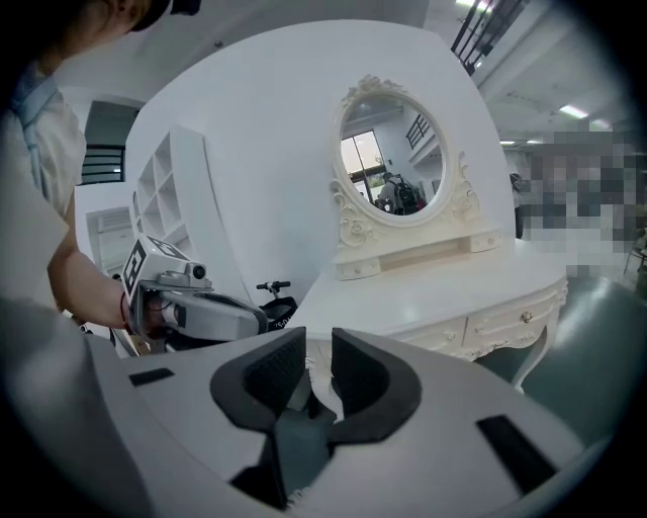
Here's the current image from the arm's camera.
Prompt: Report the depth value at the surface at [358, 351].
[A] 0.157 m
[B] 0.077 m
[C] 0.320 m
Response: [B]

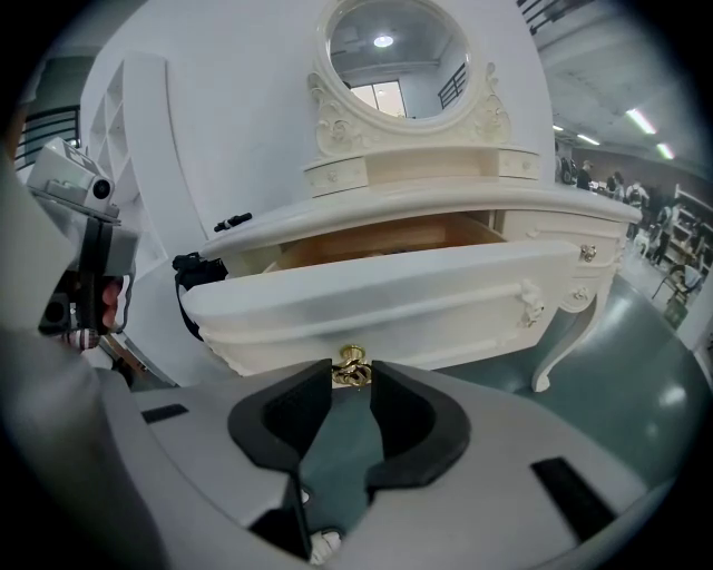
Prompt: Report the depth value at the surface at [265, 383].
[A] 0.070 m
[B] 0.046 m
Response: [A]

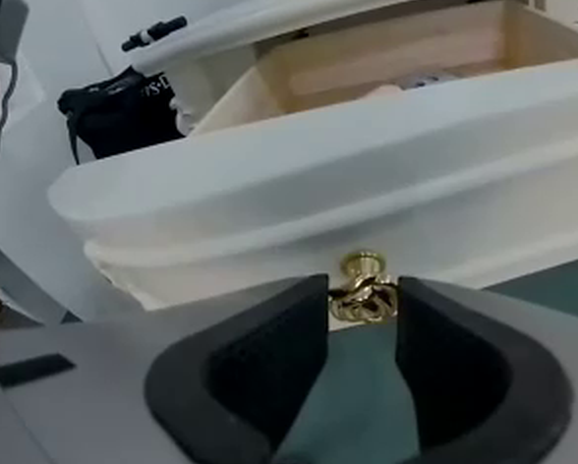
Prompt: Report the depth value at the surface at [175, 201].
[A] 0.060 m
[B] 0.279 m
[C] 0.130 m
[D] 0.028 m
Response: [C]

